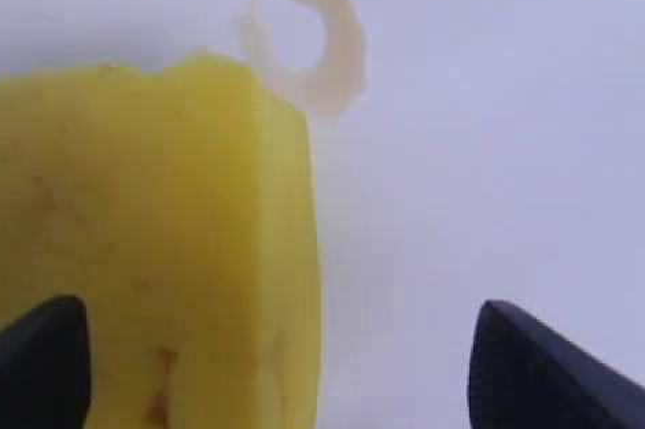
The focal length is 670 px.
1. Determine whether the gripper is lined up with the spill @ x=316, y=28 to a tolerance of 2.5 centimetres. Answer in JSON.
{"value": false}
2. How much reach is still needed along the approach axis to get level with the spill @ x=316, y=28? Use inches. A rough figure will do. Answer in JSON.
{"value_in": 5}
